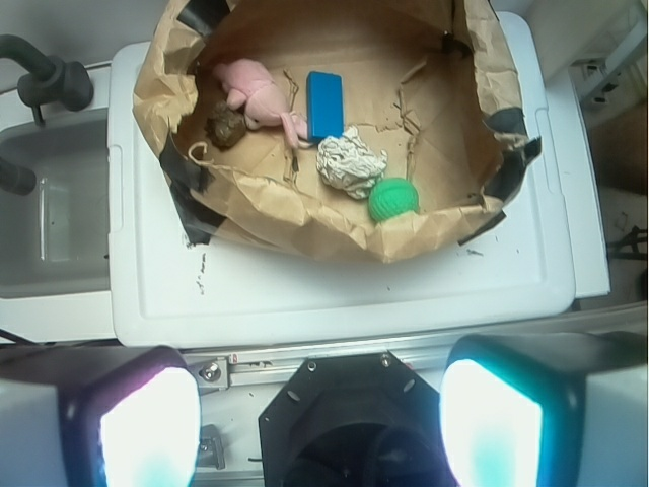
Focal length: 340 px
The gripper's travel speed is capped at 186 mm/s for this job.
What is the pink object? It is a soft stuffed toy.
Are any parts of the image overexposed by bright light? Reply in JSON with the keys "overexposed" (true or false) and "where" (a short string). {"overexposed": true, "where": "the glowing areas at the bottom left and bottom right"}
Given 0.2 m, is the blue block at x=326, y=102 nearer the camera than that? No
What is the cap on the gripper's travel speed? 186 mm/s
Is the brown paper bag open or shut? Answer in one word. Open
